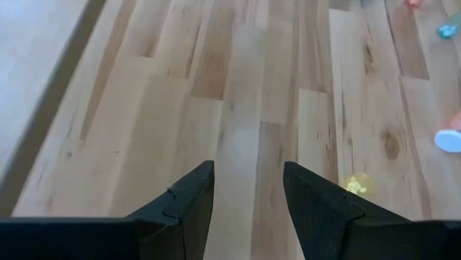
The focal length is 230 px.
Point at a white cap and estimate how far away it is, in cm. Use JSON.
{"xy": [447, 139], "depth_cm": 25.6}
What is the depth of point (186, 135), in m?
0.25
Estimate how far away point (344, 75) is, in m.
0.29
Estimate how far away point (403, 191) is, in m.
0.24
